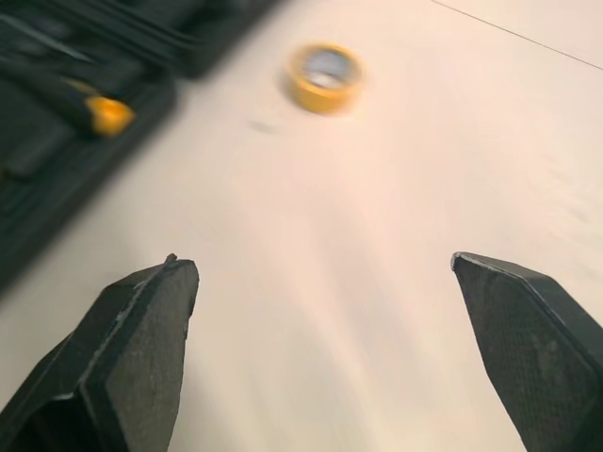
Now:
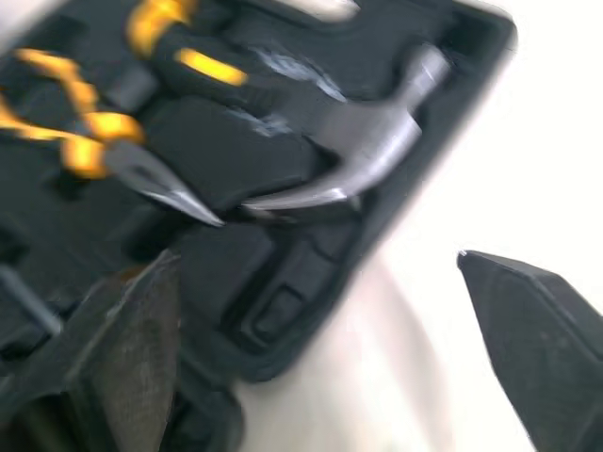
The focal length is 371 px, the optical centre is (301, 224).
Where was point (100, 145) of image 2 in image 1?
out of view
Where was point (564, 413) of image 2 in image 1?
on the gripper
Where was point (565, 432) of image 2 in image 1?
on the gripper
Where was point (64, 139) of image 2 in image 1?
out of view
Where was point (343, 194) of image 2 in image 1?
out of view
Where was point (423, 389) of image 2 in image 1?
[266, 68]
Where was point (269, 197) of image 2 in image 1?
out of view
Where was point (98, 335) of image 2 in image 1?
on the gripper
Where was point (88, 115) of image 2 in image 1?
out of view
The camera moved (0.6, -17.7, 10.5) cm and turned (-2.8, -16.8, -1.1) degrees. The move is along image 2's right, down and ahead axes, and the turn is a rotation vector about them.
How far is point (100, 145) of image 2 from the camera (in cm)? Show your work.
Same point in image 1: out of view, so can't triangulate
Estimated depth ≈ 17.7 cm
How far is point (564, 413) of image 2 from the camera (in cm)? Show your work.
Same point in image 1: it moves with the camera, so can't triangulate
Estimated depth ≈ 6.2 cm
